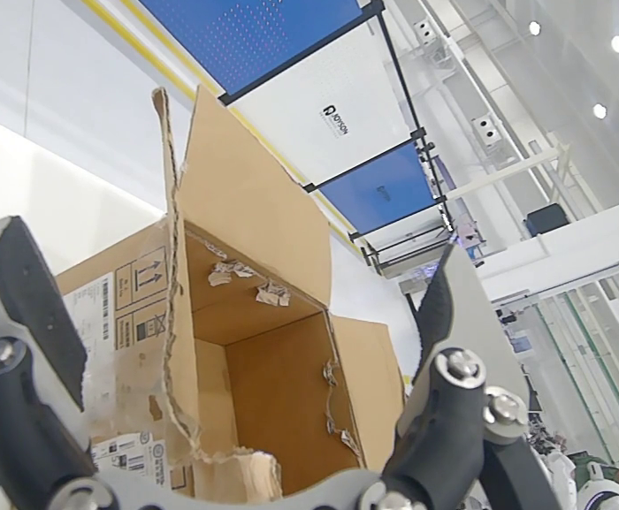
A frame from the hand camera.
Q1. From this vantage point, how far off is pixel (274, 148)?
A1. around 322.1 centimeters

Q2. How distant is pixel (295, 484) from pixel (21, 114)?
A2. around 125.3 centimeters

Q3. Where along the depth axis is pixel (21, 114), counting from the camera?
A3. around 111.6 centimeters

